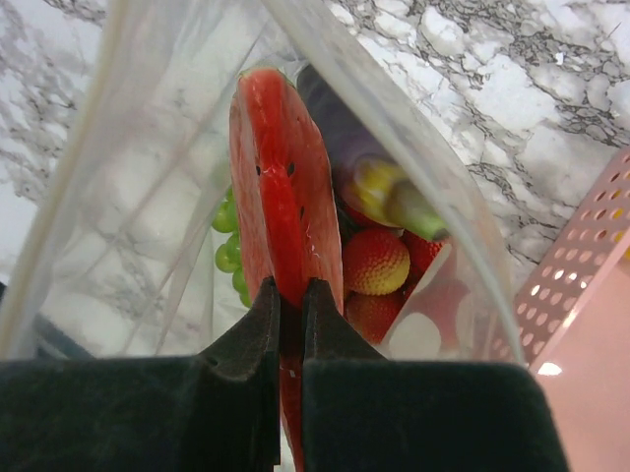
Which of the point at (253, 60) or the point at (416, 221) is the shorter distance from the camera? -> the point at (416, 221)
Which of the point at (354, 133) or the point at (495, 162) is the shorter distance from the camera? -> the point at (354, 133)
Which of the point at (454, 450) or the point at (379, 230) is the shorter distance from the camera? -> the point at (454, 450)
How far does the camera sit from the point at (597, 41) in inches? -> 10.5 in
